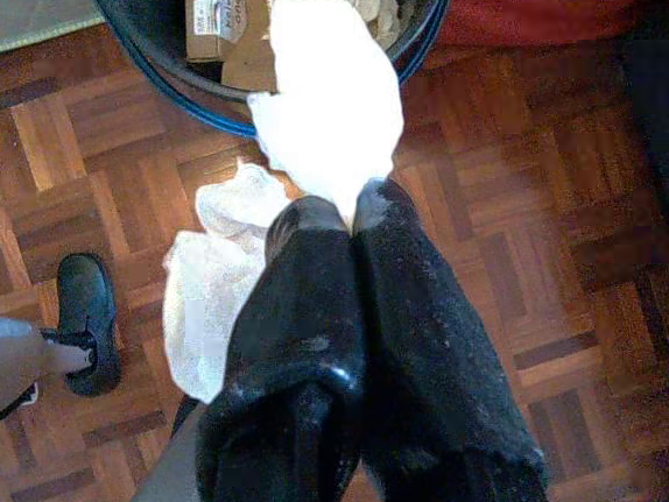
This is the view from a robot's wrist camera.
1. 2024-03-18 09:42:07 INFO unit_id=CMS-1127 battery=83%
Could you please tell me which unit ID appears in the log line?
The unit ID in the log line is CMS-1127.
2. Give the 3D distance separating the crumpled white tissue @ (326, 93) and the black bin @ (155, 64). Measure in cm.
32.2 cm
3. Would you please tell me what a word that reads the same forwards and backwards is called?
A word that reads the same forwards and backwards is called a palindrome.
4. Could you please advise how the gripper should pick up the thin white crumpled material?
Pinch a raised fold gently and lift it slowly so that it doesn't tear or slip.
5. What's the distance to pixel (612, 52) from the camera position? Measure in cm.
62.3 cm
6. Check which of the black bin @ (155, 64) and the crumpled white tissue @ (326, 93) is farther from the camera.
the black bin
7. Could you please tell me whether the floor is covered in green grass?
No, the floor has a brown wooden parquet pattern.
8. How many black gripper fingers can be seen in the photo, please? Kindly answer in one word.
Two
